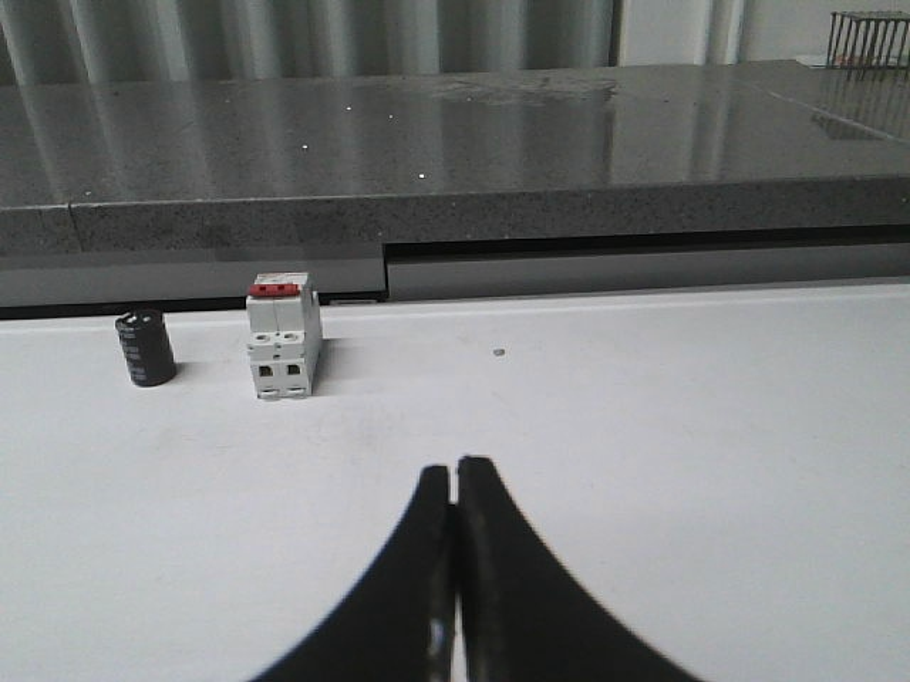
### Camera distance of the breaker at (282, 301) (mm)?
In camera coordinates, the breaker at (282, 301) has a depth of 448 mm.

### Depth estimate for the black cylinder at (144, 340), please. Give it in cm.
Looking through the camera, the black cylinder at (144, 340) is about 46.5 cm away.

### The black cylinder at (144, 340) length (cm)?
The longest side of the black cylinder at (144, 340) is approximately 5.2 cm.

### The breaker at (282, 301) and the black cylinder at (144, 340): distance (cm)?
As the crow flies, the breaker at (282, 301) to the black cylinder at (144, 340) is 9.9 cm.

